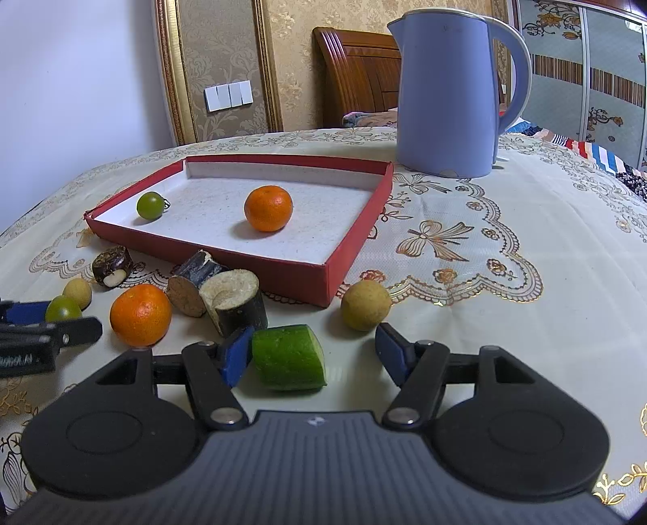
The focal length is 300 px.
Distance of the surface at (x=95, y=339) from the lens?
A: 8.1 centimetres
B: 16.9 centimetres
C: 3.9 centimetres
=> B: 16.9 centimetres
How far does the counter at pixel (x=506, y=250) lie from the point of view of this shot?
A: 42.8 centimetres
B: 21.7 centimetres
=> B: 21.7 centimetres
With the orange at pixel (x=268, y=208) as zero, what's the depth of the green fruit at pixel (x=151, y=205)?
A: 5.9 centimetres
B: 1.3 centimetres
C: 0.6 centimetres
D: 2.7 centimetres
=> A: 5.9 centimetres
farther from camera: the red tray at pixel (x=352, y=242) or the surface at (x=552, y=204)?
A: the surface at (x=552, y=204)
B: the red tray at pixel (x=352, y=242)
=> A: the surface at (x=552, y=204)
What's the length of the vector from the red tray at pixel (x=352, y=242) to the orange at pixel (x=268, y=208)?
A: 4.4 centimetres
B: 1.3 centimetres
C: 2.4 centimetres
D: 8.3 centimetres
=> D: 8.3 centimetres
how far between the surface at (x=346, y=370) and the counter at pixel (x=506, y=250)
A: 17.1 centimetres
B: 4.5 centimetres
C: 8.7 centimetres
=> A: 17.1 centimetres
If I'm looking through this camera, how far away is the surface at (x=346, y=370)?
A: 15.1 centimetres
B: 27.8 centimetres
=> A: 15.1 centimetres
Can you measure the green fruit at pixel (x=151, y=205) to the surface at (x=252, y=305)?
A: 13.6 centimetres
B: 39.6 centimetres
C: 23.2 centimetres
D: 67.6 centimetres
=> C: 23.2 centimetres
